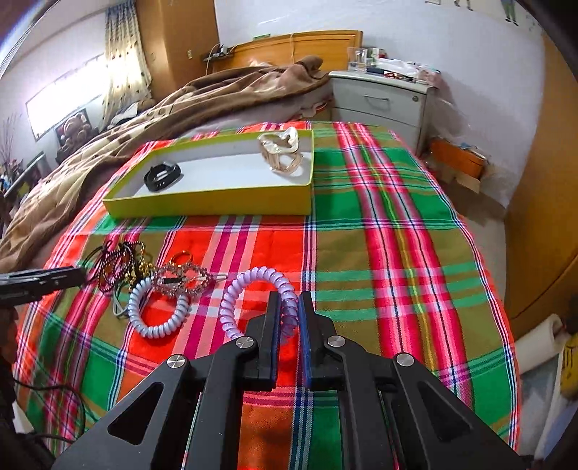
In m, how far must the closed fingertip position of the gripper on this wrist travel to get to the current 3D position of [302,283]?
0.03

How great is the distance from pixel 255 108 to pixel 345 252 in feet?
2.09

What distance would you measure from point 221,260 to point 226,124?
22.12 inches

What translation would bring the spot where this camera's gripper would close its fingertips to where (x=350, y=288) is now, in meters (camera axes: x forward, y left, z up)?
(0.023, -0.044, 0.004)

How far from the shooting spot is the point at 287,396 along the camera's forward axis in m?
0.11

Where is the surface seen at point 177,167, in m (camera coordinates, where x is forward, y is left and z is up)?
(0.277, 0.157, 0.107)

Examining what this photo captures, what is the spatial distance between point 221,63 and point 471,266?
2.19 meters

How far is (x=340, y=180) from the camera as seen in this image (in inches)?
9.61

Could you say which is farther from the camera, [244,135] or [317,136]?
[317,136]

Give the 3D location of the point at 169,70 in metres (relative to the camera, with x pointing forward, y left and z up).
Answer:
(1.305, 1.036, 1.520)

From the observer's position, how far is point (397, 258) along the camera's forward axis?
16.5 centimetres

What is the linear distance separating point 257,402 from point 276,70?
4.169ft

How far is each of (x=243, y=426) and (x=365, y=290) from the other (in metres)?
0.12

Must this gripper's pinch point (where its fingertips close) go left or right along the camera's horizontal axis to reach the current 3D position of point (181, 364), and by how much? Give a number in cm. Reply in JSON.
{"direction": "left", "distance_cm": 3.6}

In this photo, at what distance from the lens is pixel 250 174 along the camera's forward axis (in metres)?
0.27

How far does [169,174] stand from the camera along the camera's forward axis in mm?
266

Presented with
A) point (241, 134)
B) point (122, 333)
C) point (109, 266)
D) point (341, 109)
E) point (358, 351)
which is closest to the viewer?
point (358, 351)

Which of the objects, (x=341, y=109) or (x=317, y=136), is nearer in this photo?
(x=317, y=136)

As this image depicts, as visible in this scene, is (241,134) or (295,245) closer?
(295,245)

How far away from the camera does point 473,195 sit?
0.78 metres

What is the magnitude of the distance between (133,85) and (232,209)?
2.72 metres

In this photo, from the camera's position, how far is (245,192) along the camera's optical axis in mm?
192

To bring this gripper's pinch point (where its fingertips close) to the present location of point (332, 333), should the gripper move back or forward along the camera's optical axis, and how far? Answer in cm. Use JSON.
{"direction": "back", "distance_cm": 4.5}

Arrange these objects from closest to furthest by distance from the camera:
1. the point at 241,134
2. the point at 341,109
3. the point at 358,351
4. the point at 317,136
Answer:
1. the point at 358,351
2. the point at 241,134
3. the point at 317,136
4. the point at 341,109

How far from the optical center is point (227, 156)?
0.31m

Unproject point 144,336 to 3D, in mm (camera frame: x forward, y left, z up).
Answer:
(126, 103, -67)

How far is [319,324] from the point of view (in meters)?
0.09
